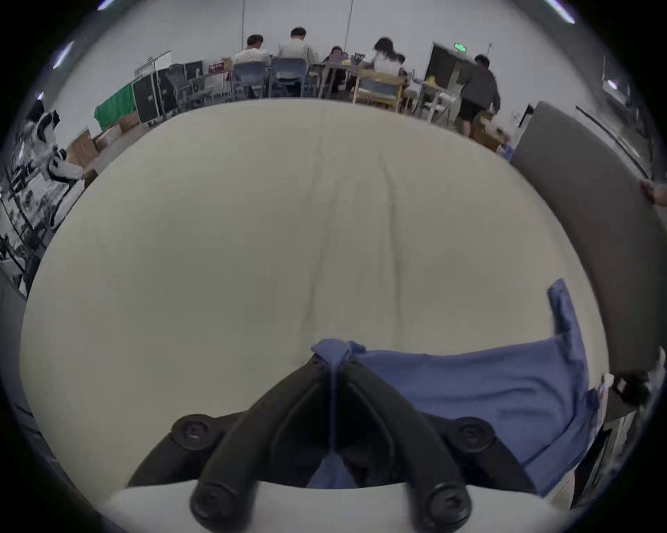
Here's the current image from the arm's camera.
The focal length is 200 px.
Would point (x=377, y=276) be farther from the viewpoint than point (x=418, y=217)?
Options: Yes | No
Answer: No
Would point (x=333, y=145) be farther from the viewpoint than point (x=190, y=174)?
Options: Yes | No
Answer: Yes
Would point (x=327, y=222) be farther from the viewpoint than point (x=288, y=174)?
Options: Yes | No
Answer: No
